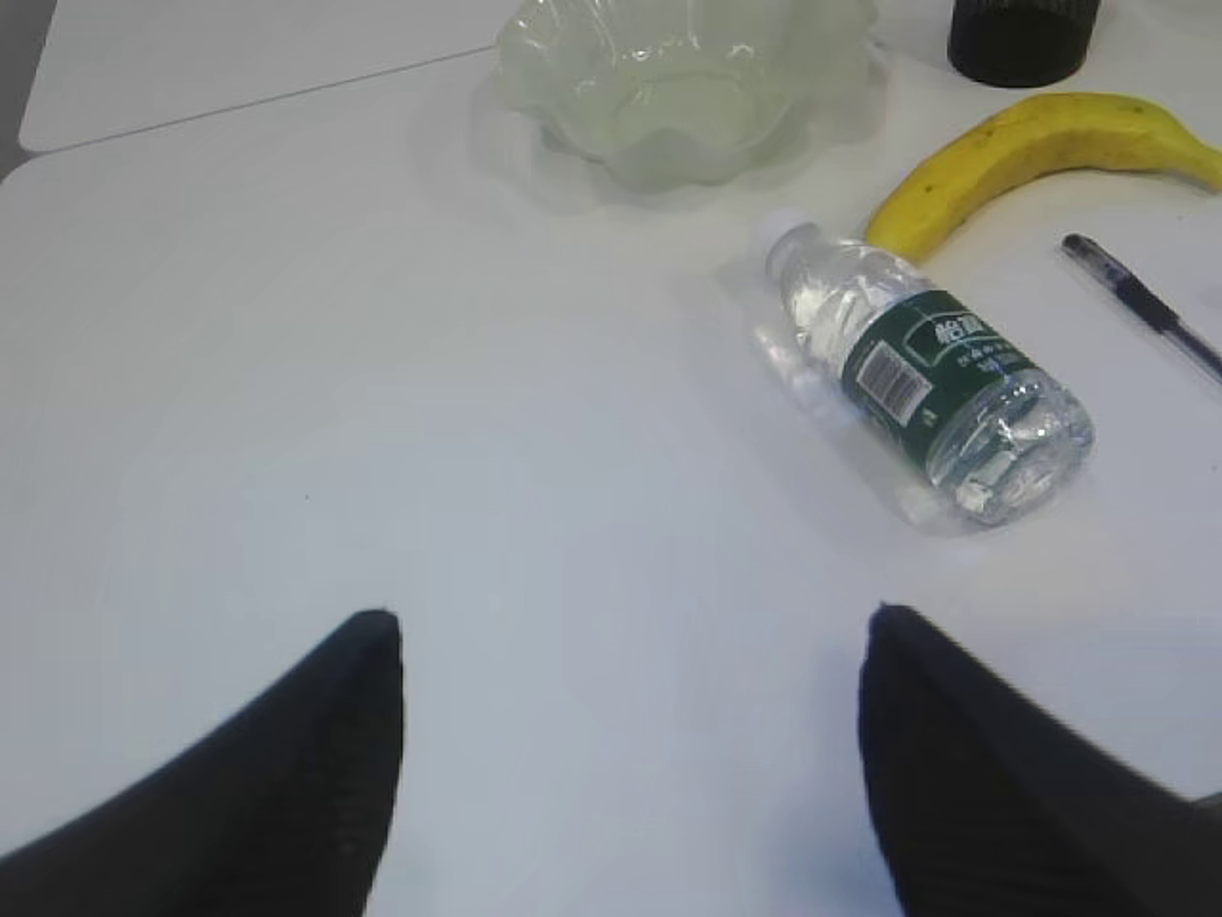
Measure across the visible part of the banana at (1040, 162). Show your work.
Physical size ≈ 15.9 cm
Endpoints: (888, 199), (1184, 129)
Size in the image = √((1184 − 888)² + (199 − 129)²) = 304 px
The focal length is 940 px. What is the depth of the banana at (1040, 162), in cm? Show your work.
Depth = focal length × physical size ÷ size in the image = 940 × 15.9 ÷ 304 = 49.2 cm
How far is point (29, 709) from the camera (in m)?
0.386
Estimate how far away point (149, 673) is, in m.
0.389
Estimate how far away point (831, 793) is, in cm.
32.7
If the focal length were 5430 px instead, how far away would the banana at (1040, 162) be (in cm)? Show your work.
Depth = focal length × physical size ÷ size in the image = 5430 × 15.9 ÷ 304 = 284.0 cm
